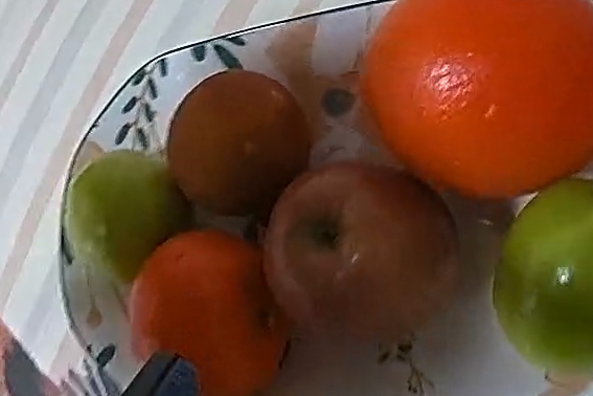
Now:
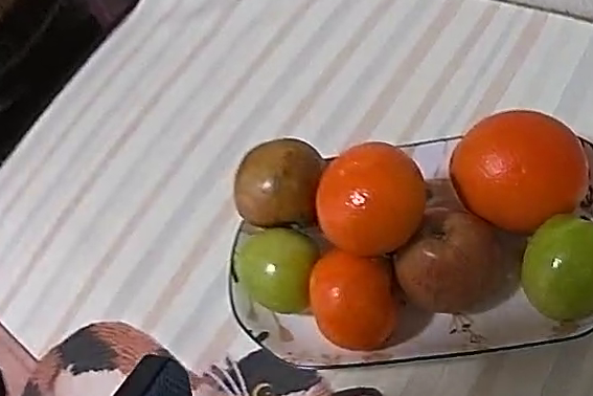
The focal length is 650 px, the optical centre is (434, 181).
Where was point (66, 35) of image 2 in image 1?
out of view
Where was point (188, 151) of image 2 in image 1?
[34, 36]
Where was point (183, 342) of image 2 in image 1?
[36, 331]
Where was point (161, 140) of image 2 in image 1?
[7, 23]
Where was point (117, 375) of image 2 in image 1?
out of view
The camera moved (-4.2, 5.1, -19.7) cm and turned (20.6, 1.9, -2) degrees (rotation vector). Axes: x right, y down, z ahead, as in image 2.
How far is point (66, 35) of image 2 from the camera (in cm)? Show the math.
Match in image 1: out of view, so can't triangulate
Depth by eye ~ 68.3 cm
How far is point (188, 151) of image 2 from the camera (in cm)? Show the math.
Match in image 1: (34, 36)
Lens distortion: too large to triangulate
Depth by eye ~ 53.6 cm
